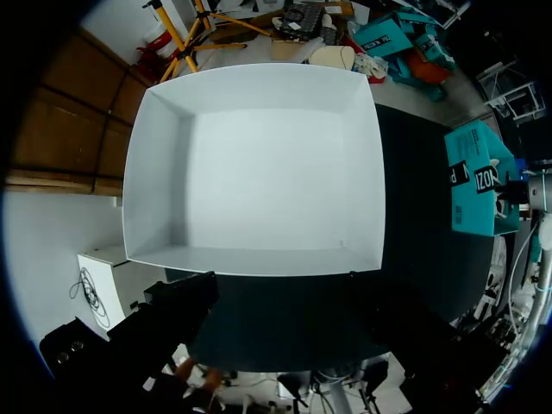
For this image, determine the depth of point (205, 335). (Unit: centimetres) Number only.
34.8
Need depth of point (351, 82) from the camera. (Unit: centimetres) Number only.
22.3
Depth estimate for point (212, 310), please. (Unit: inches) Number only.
13.7
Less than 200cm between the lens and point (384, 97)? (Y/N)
Y.
